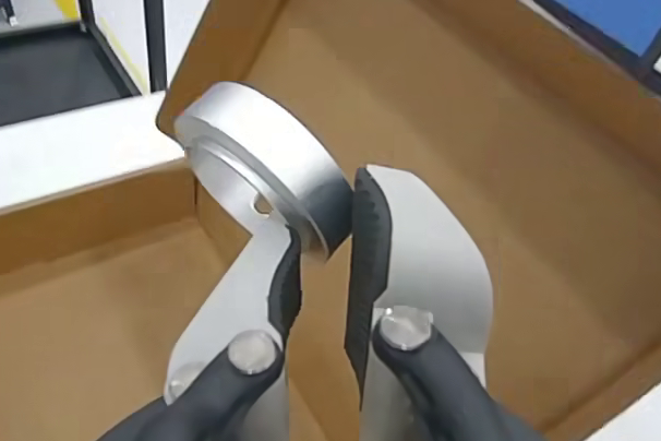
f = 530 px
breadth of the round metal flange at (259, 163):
4.5 centimeters
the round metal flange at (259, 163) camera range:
10.9 centimeters
